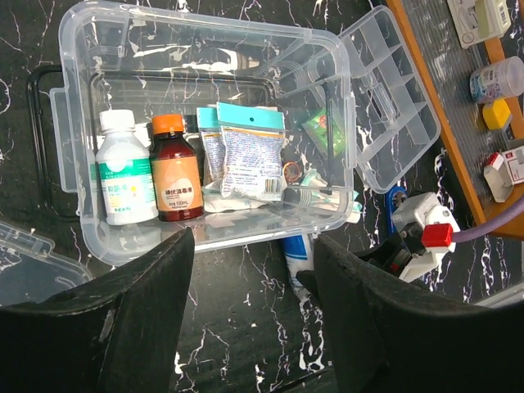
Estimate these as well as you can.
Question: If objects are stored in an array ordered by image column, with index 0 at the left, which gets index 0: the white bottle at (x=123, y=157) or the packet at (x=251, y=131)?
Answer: the white bottle

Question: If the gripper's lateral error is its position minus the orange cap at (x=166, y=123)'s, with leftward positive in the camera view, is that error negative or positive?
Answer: negative

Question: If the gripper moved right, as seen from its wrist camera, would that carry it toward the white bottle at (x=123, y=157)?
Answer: no

